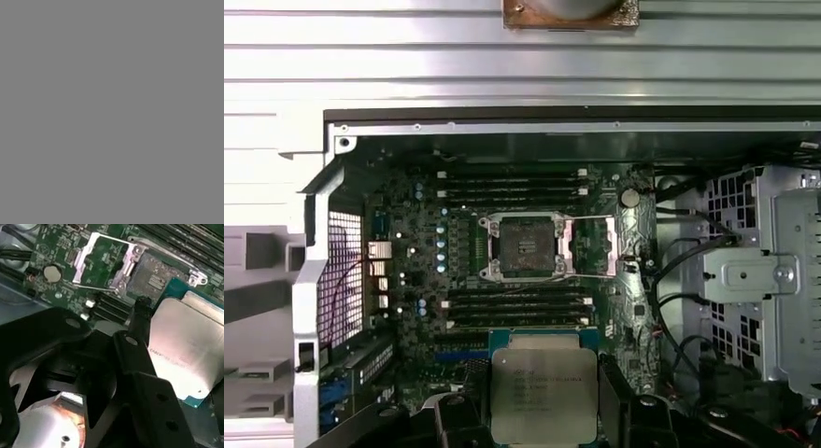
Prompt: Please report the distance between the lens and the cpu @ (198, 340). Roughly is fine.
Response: 14 centimeters

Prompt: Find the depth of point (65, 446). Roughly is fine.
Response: 51 centimeters

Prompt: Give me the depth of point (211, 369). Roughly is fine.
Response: 14 centimeters

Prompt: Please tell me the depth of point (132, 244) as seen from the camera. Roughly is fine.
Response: 37 centimeters

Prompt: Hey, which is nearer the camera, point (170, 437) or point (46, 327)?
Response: Point (170, 437)

